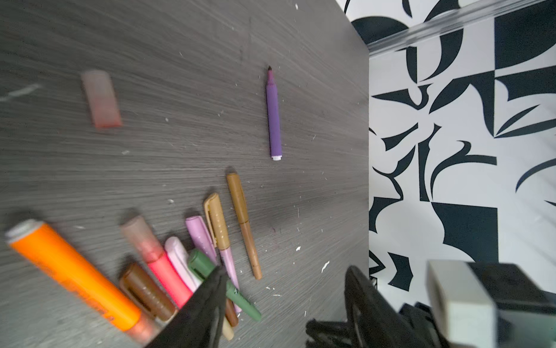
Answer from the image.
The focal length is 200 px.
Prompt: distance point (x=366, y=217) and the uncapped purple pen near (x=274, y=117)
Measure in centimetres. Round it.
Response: 48 centimeters

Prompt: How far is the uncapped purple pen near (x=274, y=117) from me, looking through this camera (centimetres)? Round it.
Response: 28 centimeters

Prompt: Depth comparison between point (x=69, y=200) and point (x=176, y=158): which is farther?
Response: point (x=176, y=158)

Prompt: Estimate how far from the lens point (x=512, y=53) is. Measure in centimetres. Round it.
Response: 46 centimeters

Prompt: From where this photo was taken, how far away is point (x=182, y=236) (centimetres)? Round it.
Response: 20 centimeters

